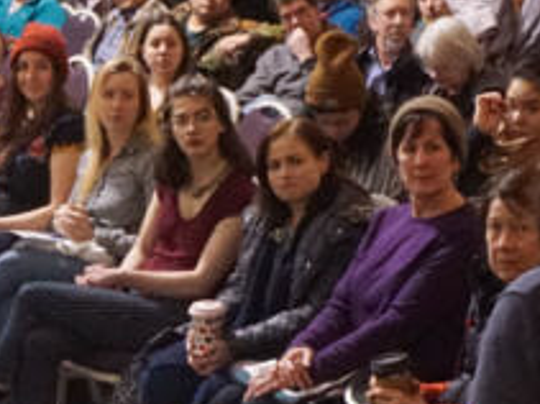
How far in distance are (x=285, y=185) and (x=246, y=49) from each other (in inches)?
117

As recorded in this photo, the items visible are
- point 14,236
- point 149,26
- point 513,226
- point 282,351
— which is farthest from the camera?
point 149,26

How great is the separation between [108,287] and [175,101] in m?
0.51

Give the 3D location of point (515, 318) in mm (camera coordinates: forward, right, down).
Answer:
(1574, 226, 107)

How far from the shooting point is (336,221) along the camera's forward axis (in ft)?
12.8

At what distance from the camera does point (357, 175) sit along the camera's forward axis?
201 inches

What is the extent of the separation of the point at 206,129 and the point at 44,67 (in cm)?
102

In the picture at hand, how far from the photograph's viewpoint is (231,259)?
4259mm

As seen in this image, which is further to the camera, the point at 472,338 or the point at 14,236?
the point at 14,236

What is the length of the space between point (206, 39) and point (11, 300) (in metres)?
2.71

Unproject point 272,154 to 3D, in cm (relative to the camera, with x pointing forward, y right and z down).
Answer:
(393, 0, -11)

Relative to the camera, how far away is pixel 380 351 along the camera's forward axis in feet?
11.8

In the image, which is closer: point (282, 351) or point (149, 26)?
point (282, 351)

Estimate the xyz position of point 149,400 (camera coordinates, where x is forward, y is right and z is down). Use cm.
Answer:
(399, -29, 47)

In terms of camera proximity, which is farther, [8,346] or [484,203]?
[8,346]

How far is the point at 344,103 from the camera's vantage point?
5.10 m

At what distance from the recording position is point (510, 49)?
573 cm

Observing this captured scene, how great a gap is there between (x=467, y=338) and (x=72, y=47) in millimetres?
5325

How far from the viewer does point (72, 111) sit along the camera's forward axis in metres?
5.23

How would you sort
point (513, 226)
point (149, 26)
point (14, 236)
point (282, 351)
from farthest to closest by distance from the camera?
point (149, 26) → point (14, 236) → point (282, 351) → point (513, 226)

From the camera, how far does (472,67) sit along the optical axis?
5467 mm

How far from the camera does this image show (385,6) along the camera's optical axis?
19.2 ft

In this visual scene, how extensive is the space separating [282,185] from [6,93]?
5.46 ft
